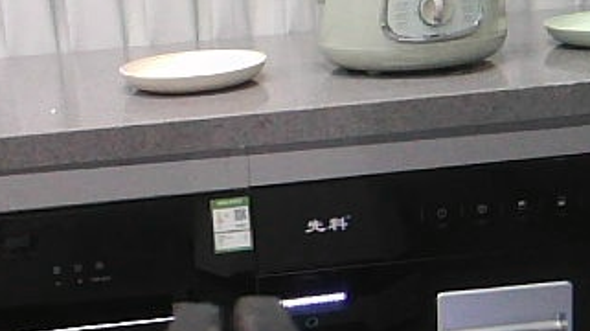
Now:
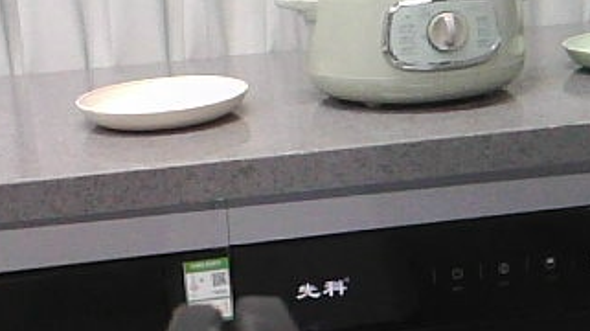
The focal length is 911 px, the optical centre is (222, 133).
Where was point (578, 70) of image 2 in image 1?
[558, 46]
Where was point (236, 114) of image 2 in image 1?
[255, 81]
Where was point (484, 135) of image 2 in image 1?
[464, 94]
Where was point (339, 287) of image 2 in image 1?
[341, 224]
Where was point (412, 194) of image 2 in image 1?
[403, 144]
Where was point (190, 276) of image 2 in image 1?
[216, 212]
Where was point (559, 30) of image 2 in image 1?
[550, 13]
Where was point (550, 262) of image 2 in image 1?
[521, 204]
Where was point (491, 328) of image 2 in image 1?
[471, 260]
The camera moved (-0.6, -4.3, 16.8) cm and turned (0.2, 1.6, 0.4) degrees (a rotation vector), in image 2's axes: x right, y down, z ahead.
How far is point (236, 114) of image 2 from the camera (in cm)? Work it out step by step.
Same point in image 1: (255, 81)
Lens distortion: small
With the camera's turn undone = (255, 81) rotated by (-0.2, -1.6, -0.4) degrees = (229, 84)
Disparity in y = 84 - 114 = -30 px
Pixels from centre = 84 - 133 = -49 px
Depth = (focal length * move down - pixels from centre * move ahead) / disparity = (911 * (-4.3) - (-49) * 16.8) / (-30) = (-3917.3 - (-823.2)) / (-30) = -3094.1 / (-30) = 103.1 cm
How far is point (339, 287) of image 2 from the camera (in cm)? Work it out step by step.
Same point in image 1: (341, 224)
Lens distortion: small
With the camera's turn undone = (341, 224) rotated by (-0.2, -1.6, -0.4) degrees = (316, 226)
Disparity in y = 226 - 287 = -61 px
Pixels from centre = 226 - 133 = 93 px
Depth = (focal length * move down - pixels from centre * move ahead) / disparity = (911 * (-4.3) - 93 * 16.8) / (-61) = (-3917.3 - 1562.4) / (-61) = -5479.7 / (-61) = 89.8 cm
